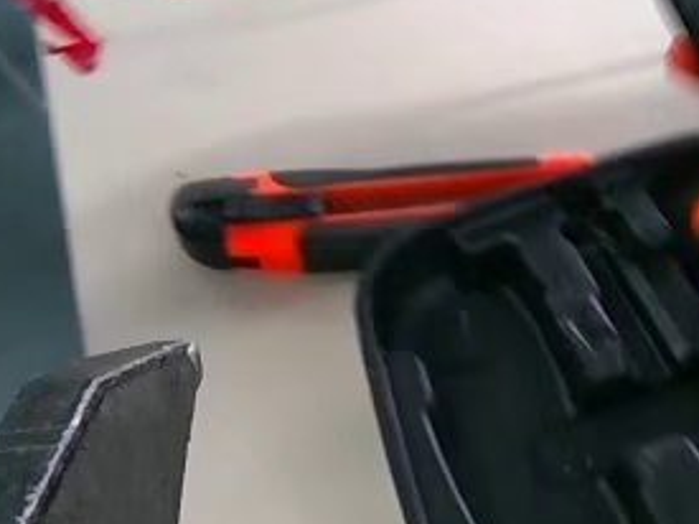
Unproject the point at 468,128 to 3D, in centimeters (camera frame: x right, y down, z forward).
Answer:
(3.9, -4.2, 32.3)

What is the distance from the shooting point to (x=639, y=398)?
0.255 metres

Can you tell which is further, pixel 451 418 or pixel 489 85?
pixel 489 85

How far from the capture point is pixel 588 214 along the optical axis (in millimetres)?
283

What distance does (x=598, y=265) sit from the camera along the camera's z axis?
0.906 ft

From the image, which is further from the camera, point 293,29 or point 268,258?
point 293,29

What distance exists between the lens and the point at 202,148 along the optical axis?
1.132ft

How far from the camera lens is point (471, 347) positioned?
27.1cm

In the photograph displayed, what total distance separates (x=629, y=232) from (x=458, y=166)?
0.188ft

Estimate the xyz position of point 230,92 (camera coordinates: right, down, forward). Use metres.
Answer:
(-0.040, -0.059, 0.362)

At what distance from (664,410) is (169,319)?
0.466ft

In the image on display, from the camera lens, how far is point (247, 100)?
35.7cm

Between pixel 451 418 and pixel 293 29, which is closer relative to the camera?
pixel 451 418

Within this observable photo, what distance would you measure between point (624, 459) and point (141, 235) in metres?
0.166

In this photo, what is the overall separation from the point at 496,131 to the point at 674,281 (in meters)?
0.081

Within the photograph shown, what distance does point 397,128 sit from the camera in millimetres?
331

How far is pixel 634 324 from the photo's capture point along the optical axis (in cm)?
26.5

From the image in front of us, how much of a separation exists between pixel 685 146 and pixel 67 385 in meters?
0.240

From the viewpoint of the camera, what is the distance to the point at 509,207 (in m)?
0.279

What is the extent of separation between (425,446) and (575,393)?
4.7 cm

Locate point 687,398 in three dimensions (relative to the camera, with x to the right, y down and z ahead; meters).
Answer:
(0.088, 0.035, 0.252)
